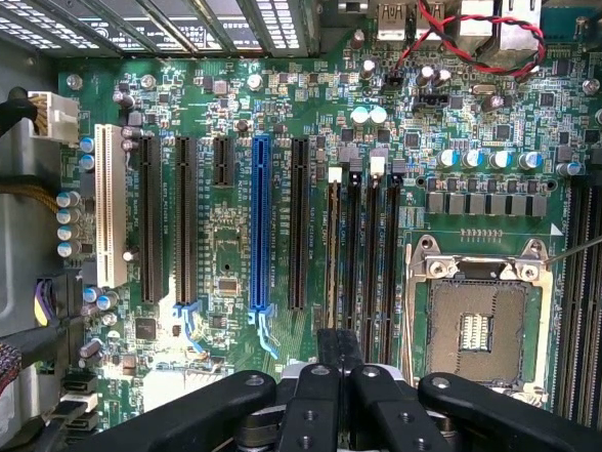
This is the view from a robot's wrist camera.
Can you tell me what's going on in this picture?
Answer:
A black robotic gripper is positioned over a green computer circuit board with expansion slots, memory slots and an open processor socket, inside a metal case.
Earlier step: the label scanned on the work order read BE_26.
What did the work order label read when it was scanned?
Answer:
BE_26
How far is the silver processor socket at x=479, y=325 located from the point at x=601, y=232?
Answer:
3.1 in
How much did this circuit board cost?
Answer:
The photo can't show its price.
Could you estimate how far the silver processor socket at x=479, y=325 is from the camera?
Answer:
8.4 in
